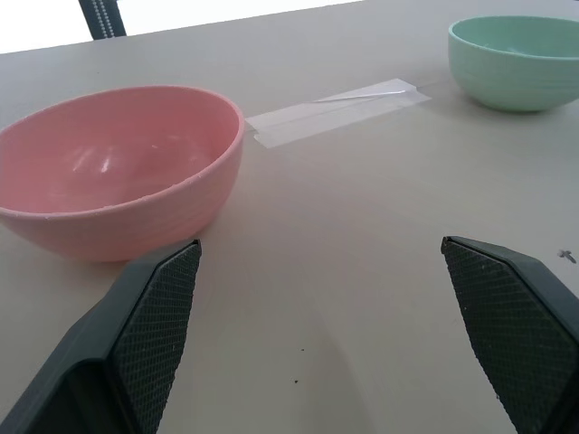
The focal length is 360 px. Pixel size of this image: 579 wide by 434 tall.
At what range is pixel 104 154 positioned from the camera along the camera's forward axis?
249 millimetres

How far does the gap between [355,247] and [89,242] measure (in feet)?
0.46

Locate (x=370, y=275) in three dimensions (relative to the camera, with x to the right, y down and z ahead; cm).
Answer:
(4.5, 3.1, 19.7)

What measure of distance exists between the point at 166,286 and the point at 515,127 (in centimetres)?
34.2

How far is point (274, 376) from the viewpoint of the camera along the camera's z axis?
156mm

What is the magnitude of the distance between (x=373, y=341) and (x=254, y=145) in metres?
0.20

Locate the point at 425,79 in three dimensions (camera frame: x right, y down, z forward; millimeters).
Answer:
(155, -159, 402)

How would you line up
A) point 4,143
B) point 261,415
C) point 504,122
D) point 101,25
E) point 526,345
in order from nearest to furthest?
point 526,345
point 261,415
point 4,143
point 504,122
point 101,25

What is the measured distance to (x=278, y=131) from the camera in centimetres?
32.9

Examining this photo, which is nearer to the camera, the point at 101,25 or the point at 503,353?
the point at 503,353

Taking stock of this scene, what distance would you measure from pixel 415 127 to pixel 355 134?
58mm

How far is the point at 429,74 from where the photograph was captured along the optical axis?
0.41 metres

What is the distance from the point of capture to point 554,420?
0.205ft

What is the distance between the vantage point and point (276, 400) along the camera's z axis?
0.485 feet

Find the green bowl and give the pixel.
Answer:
(515, 60)

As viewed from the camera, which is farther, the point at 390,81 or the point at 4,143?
the point at 390,81

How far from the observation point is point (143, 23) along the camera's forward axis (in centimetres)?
77.9

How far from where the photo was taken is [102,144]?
0.25 meters

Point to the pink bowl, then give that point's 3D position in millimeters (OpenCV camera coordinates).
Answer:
(117, 172), at (-122, -33, 250)
